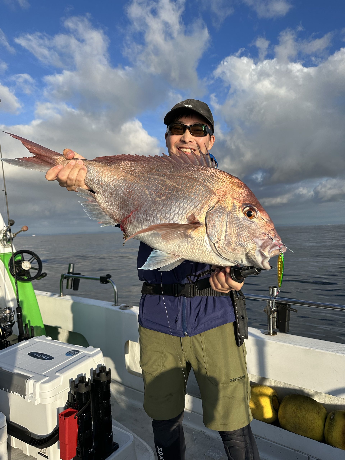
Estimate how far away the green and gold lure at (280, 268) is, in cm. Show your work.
Opposite edges: (279, 248), (279, 288)
True size ≈ 20.5 cm
Size in pixels = 288 - 248 = 40 px
Focal length ≈ 280 px
Depth = focal length * true size / size in pixels = 280 * 20.5 / 40 = 143.5 cm
